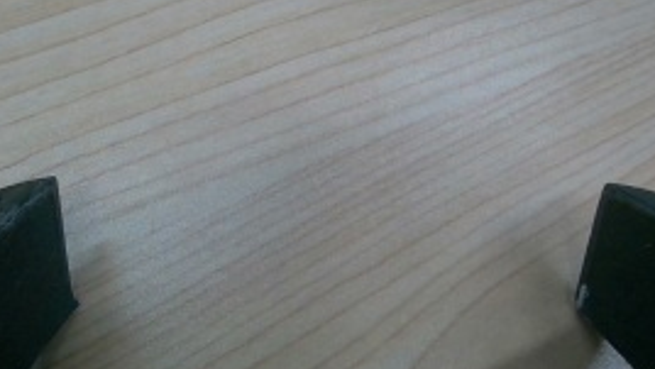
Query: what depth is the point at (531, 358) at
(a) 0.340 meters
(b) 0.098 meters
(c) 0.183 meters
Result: b
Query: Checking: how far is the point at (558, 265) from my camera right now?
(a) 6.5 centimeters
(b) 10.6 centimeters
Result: b
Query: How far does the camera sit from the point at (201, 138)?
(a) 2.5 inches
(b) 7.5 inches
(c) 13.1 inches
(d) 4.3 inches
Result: d
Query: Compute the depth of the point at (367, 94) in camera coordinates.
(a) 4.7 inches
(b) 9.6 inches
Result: a
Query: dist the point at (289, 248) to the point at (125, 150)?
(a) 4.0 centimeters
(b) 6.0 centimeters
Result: a
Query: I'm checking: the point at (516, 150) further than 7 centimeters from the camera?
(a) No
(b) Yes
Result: b
